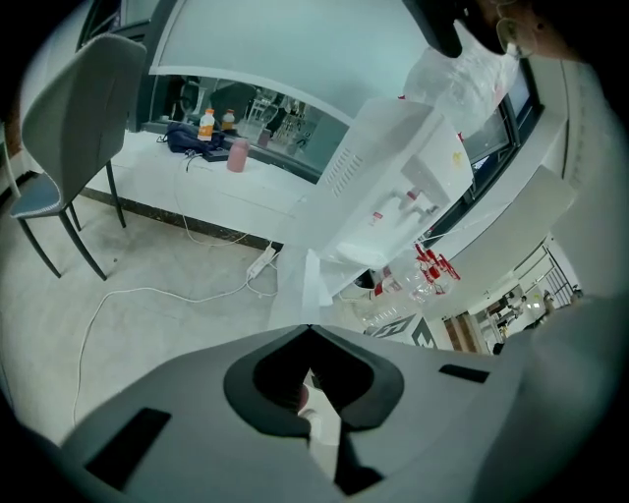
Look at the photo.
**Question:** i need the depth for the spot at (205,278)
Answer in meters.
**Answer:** The spot at (205,278) sits about 0.579 metres away.

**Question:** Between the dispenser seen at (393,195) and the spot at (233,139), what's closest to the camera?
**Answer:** Closer: the dispenser seen at (393,195)

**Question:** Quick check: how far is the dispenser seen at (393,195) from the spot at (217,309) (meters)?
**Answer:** approx 0.726 metres

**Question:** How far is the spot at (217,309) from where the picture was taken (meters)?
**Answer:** I'd say 0.526 metres.

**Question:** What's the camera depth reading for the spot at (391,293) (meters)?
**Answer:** Around 0.754 metres.

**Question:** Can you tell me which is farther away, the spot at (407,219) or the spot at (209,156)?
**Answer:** I think the spot at (209,156).

